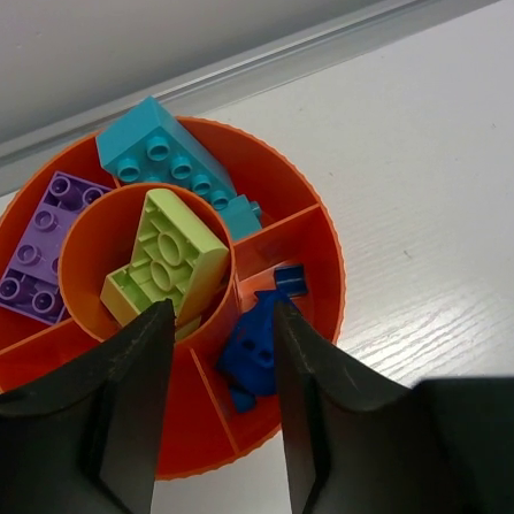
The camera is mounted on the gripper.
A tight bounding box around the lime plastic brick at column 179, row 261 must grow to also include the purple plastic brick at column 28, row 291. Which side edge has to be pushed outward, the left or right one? Left
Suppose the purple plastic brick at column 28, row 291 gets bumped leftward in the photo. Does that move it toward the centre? No
